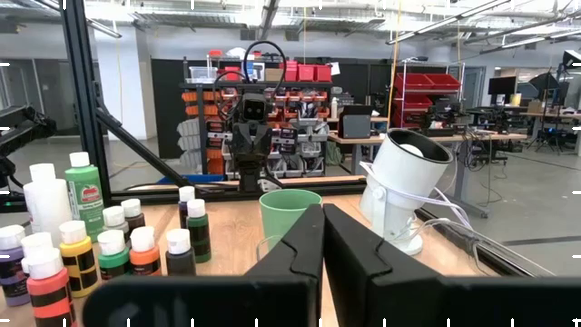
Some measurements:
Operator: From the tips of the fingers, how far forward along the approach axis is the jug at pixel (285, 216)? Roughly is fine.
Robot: Roughly 9 inches.
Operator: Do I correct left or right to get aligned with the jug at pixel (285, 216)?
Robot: Left.
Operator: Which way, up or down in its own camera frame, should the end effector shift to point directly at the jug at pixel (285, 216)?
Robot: Down.
